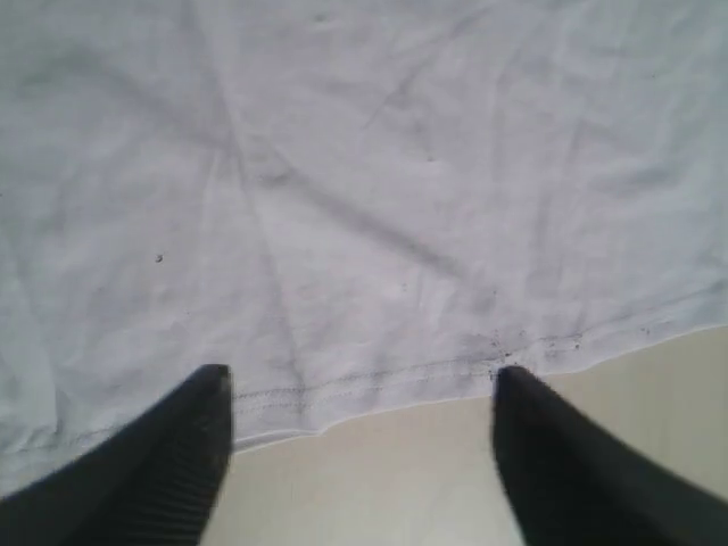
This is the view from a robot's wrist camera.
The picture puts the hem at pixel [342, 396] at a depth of 26.8cm.
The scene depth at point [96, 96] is 21.6cm.
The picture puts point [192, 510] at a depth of 9.6cm.
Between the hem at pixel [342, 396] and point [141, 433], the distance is 18.8cm.
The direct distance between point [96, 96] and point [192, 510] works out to 17.5cm.
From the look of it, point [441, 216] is 25.8cm from the camera.
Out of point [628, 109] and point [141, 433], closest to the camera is point [141, 433].
